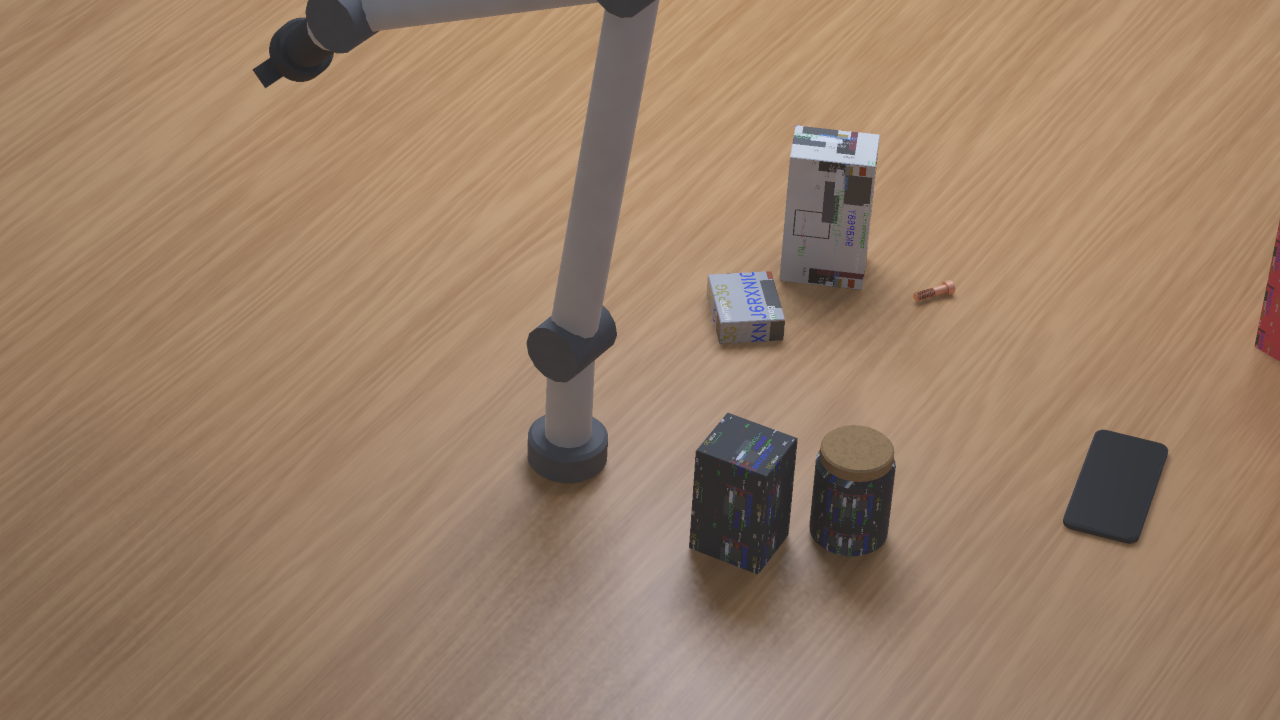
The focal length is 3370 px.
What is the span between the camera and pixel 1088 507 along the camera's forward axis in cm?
335.4

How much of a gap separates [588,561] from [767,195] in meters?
0.649

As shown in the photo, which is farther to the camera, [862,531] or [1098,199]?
[1098,199]

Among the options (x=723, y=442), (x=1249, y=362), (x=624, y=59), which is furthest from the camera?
(x=1249, y=362)

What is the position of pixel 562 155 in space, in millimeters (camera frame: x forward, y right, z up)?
(3805, -88, 231)

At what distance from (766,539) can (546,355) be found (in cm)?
27.8

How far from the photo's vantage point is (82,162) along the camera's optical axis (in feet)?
12.316

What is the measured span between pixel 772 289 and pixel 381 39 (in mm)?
670

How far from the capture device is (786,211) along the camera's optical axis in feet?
11.746

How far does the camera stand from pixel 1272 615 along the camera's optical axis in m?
3.253

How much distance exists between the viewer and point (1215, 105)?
3.942 metres

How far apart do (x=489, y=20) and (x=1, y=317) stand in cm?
77.9

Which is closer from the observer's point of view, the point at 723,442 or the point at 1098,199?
the point at 723,442

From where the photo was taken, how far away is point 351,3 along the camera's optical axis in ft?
10.156

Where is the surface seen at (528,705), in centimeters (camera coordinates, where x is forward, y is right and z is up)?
(311.2, -10.3, -31.9)

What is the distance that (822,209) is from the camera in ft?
11.720

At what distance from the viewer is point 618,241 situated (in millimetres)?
3682
